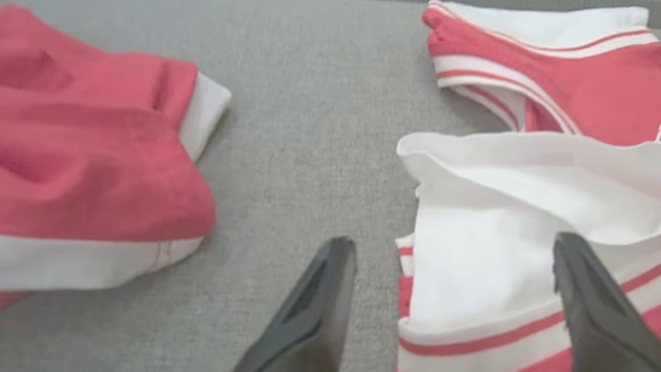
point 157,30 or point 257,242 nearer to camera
point 257,242

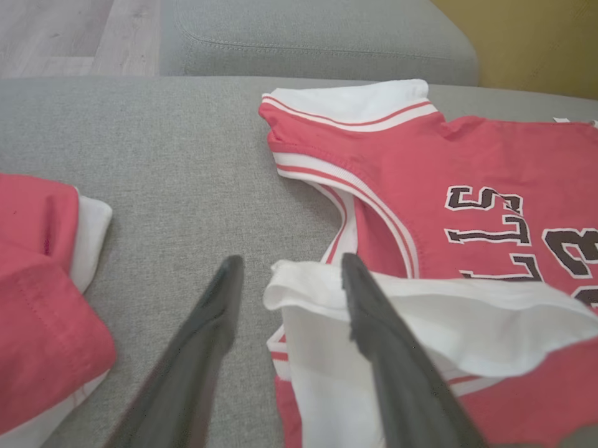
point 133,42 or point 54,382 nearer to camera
point 54,382

